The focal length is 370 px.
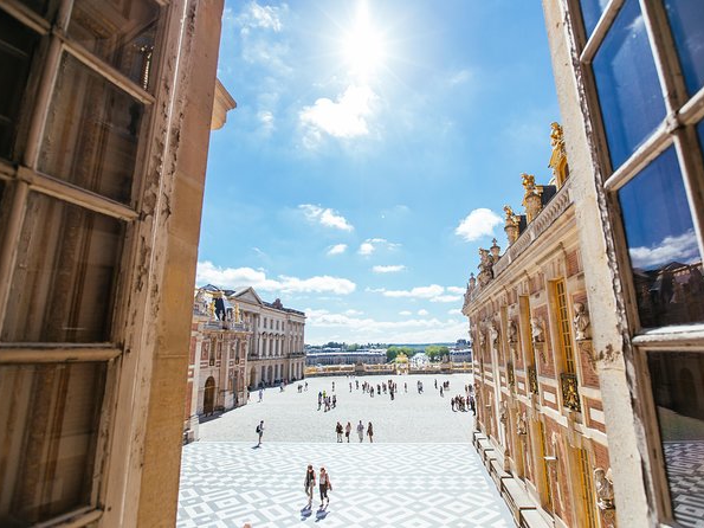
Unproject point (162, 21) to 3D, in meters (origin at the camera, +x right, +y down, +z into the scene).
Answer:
(-1.11, -1.42, 2.24)

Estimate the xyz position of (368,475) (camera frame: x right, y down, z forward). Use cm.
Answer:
(81, 989, 1743)

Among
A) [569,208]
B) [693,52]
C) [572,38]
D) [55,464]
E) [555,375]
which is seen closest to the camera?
[693,52]

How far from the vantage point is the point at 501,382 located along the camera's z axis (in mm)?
15967

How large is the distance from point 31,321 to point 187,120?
1553mm

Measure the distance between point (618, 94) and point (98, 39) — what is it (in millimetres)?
2491

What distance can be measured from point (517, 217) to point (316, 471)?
48.4ft

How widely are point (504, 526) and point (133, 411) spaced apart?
13725 mm

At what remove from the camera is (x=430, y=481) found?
52.9 feet

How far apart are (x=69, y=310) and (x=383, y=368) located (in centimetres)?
7185

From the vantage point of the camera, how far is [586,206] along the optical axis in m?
1.97

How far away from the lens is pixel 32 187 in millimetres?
1475

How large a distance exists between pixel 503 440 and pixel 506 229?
8.74 meters

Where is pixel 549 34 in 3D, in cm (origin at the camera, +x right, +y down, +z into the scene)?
(134, -154, 246)

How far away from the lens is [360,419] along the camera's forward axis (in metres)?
29.3

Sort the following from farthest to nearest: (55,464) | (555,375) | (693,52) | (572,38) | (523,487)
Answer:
(523,487) > (555,375) > (572,38) > (55,464) > (693,52)

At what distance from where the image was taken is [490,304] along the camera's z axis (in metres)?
17.3

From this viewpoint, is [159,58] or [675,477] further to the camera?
[159,58]

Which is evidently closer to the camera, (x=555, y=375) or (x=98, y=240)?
(x=98, y=240)

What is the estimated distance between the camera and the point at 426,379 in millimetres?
59552

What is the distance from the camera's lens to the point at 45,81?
5.00ft

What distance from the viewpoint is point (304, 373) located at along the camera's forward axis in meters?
71.5

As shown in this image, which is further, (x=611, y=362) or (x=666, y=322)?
(x=611, y=362)
